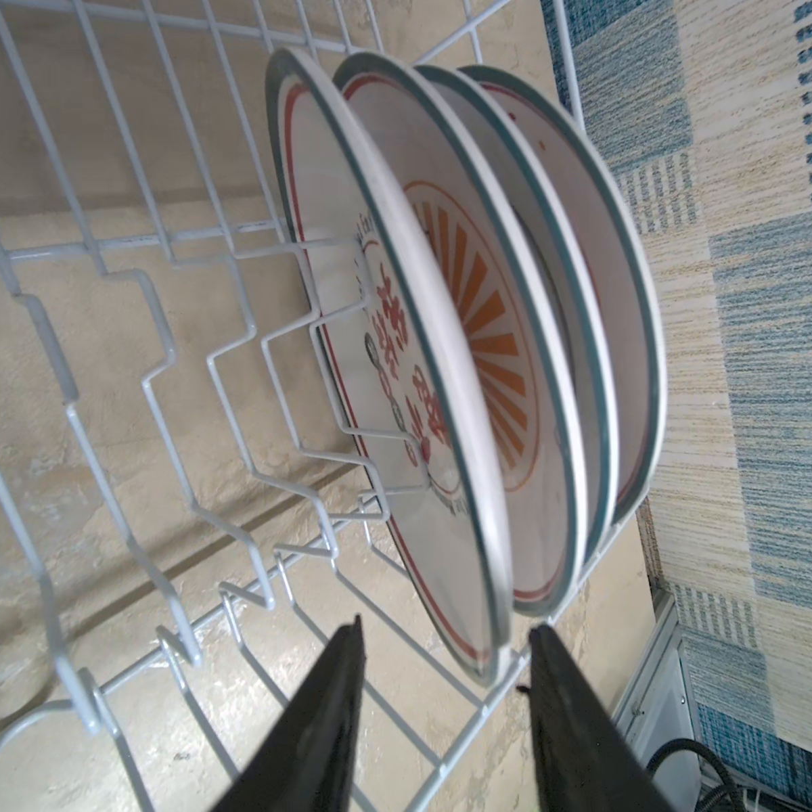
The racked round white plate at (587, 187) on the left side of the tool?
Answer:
Nope
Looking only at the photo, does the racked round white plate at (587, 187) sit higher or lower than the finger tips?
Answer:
Higher.
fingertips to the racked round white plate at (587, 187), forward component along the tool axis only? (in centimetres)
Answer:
Approx. 8.0 centimetres.
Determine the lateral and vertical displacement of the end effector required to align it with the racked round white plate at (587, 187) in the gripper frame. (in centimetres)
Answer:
Right 3.9 centimetres, up 7.9 centimetres.
